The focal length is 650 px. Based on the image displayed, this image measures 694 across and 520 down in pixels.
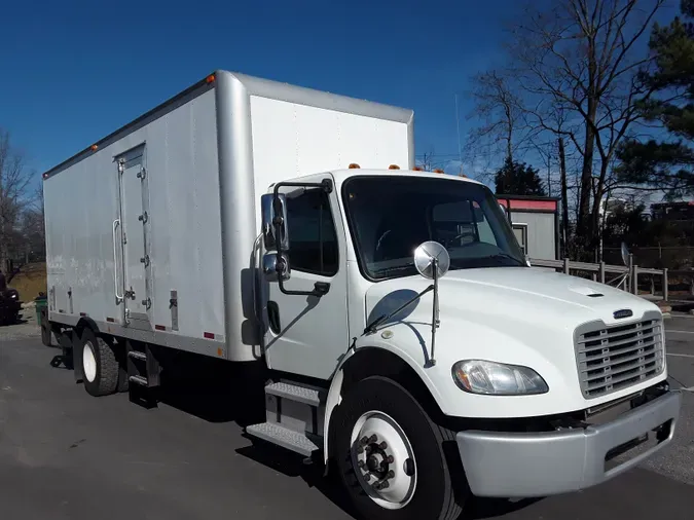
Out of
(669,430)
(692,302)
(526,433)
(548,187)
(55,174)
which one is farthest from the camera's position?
(548,187)

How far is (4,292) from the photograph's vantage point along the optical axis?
70.6 ft

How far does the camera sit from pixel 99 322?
832cm

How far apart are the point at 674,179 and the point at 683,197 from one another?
777mm

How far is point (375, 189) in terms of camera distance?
4.86 m

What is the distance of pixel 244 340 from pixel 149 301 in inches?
75.0

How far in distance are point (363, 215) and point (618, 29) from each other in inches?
1040

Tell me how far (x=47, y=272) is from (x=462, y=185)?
800cm

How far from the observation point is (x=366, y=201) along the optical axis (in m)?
4.75

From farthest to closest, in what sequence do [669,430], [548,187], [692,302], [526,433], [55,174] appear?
[548,187] → [692,302] → [55,174] → [669,430] → [526,433]

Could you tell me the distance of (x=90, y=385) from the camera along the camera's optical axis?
881 cm

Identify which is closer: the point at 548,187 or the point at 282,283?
the point at 282,283

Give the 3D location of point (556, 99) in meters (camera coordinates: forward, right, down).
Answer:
(28.17, 9.11, -6.99)

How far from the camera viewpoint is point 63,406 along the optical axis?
8.43 meters

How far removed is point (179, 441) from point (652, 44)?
2611 centimetres

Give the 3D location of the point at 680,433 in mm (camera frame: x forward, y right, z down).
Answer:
(6105, 3137, 1632)

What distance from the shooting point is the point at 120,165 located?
24.6 ft

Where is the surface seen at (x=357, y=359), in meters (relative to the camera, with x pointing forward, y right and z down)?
(4.32, 0.07, 0.66)

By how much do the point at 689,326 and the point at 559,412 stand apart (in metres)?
12.8

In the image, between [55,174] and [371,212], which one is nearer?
[371,212]

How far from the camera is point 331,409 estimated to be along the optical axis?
450 cm

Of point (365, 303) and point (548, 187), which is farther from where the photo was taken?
point (548, 187)

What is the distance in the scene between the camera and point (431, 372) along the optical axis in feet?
12.1
